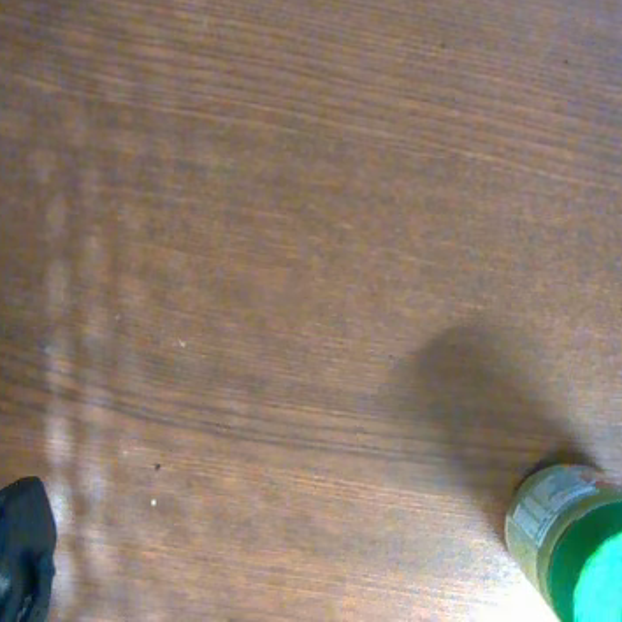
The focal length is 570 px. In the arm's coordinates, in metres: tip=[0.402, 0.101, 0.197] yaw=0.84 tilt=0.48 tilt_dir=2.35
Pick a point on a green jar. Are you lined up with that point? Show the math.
Green jar: pixel (582, 526)
Where the gripper would land: (330, 378)
Gap right in the image ≈ 0.105 m
Gap up in the image ≈ -0.055 m
Image right, in the arm's axes = (cos(yaw), sin(yaw)) = (cos(0.84), sin(0.84)) = (0.667, 0.745)
Image up, in the arm's axes = (-sin(yaw), cos(yaw)) = (-0.745, 0.667)
Move = gap right · image right + gap up · image up = 0.105 · (0.667, 0.745) + (-0.055) · (-0.745, 0.667) = (0.111, 0.042) m
New position = tip + move = (0.402, 0.101) + (0.111, 0.042) = (0.513, 0.143) m
Length of the move = √(0.111² + 0.042²) = 0.119 m
Lined up (within 0.02 m)? 0.119 ≥ 0.02, so no
